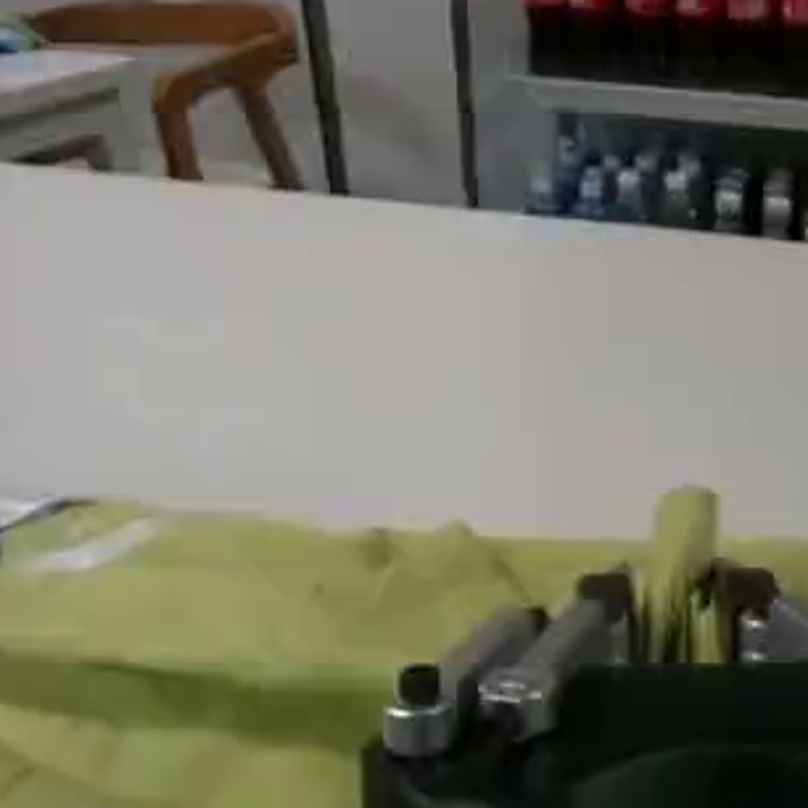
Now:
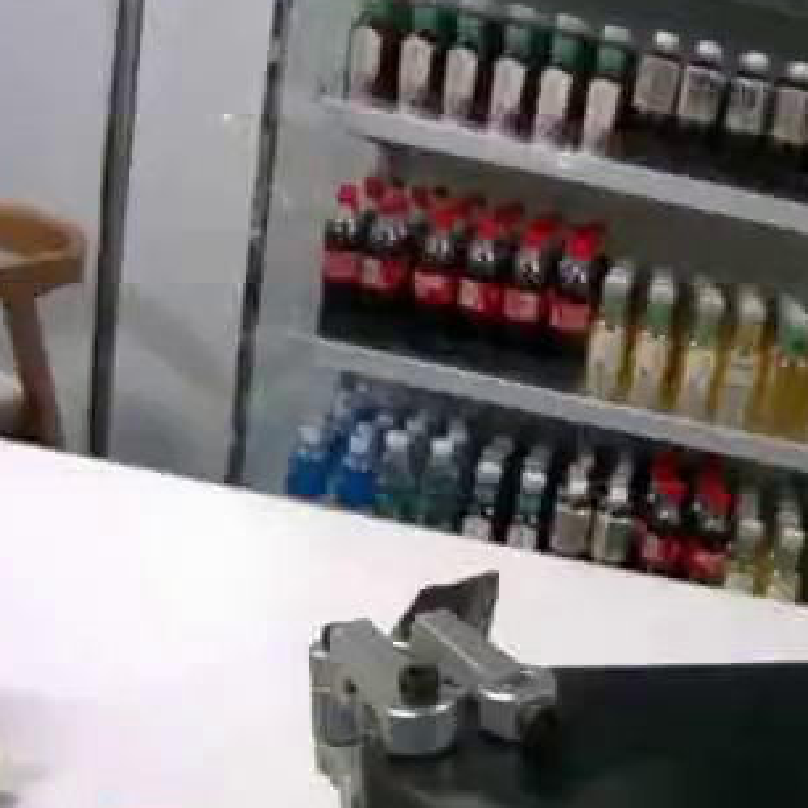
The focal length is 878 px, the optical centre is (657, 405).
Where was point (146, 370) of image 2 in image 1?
[372, 151]
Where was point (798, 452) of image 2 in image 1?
out of view
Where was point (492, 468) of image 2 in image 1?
[731, 197]
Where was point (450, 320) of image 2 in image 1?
[670, 34]
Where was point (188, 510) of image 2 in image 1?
[450, 240]
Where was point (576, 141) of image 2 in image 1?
out of view
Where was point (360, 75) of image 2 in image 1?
out of view
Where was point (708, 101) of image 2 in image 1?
out of view
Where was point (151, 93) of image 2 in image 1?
out of view
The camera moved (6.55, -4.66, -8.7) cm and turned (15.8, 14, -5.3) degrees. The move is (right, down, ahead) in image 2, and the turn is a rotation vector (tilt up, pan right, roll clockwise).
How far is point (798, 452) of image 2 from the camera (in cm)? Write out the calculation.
Match in image 1: out of view, so can't triangulate
Depth ≈ 137.5 cm
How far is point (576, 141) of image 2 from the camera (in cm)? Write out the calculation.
Match in image 1: out of view, so can't triangulate
Depth ≈ 134.7 cm
